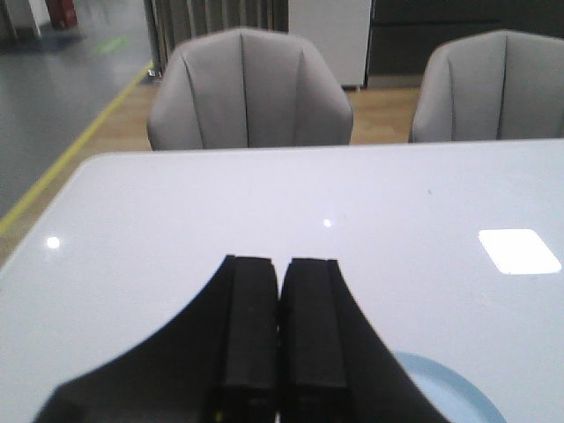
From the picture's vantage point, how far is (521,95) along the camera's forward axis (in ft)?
3.316

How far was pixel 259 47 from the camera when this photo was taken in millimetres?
1067

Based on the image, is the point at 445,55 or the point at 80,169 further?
the point at 445,55

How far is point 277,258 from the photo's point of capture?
1.929ft

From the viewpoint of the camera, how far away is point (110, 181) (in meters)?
0.765

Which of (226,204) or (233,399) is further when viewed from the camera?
(226,204)

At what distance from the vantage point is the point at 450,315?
0.500 metres

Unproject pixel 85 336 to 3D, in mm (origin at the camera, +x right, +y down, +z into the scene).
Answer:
(-219, 161, 486)

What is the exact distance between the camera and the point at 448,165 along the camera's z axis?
0.796 m

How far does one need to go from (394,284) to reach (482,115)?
0.656m

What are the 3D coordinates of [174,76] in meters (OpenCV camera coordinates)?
(-0.256, -0.273, 1.022)

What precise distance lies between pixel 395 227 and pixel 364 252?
7.8cm

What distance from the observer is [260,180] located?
765mm

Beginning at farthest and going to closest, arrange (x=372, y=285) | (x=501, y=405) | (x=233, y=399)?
(x=372, y=285), (x=501, y=405), (x=233, y=399)

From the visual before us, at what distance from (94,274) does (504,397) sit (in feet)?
1.609

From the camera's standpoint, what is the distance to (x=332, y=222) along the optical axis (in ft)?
2.146

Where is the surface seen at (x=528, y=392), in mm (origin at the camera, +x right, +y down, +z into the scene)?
(235, 192, 417)

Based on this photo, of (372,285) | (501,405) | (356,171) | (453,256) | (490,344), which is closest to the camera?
(501,405)

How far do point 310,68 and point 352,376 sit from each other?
1.036 m

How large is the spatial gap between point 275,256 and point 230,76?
2.044ft

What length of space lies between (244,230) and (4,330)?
31.4 centimetres

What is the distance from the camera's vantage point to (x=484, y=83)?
1.005m

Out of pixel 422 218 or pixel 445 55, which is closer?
pixel 422 218
